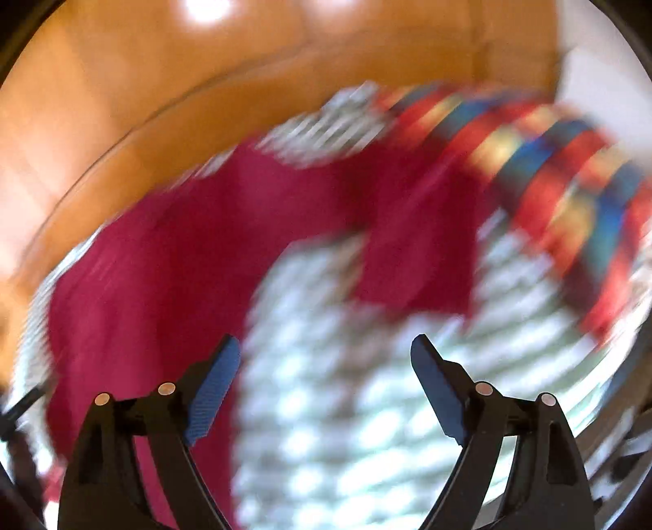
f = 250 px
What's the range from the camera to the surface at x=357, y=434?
0.142 metres.

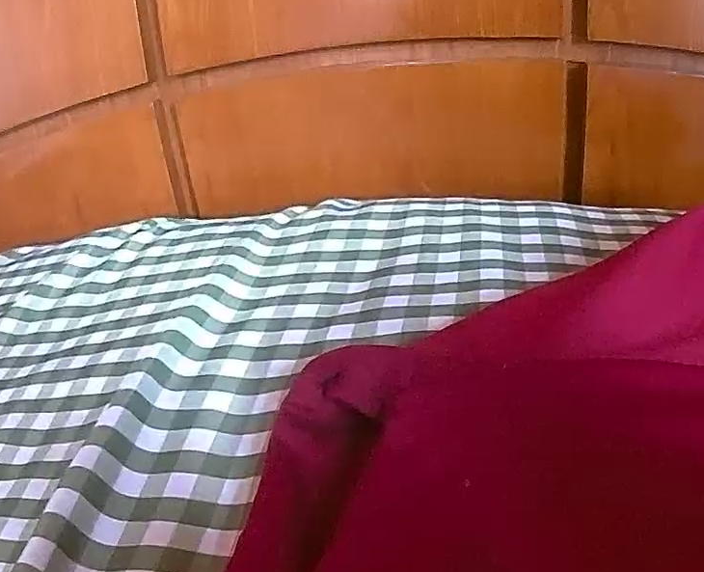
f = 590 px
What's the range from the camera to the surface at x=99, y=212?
0.667 metres.

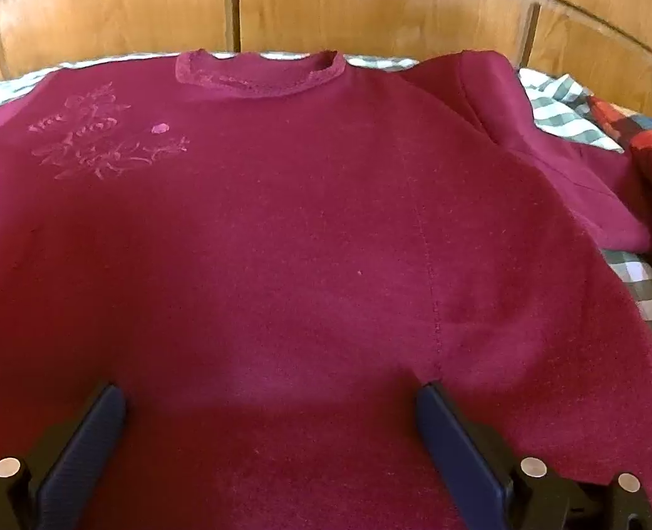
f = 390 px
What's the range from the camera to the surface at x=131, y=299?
0.125 metres.

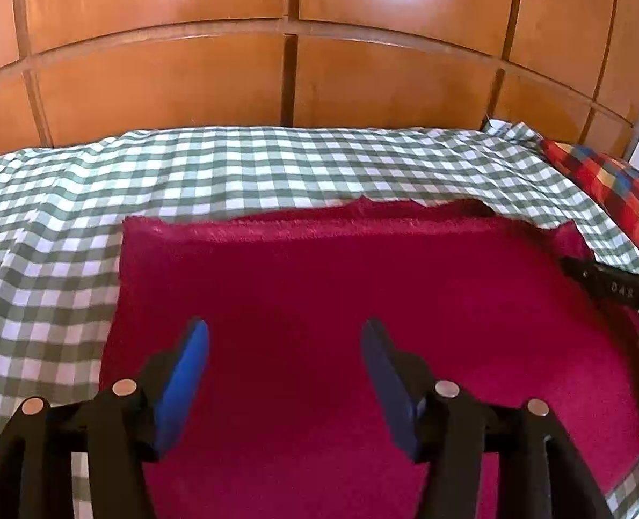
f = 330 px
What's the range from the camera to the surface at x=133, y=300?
0.173 metres.

